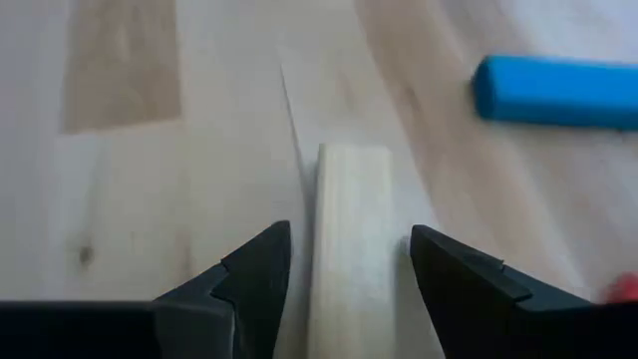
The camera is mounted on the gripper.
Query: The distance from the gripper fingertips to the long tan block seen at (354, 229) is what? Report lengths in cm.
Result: 0.3
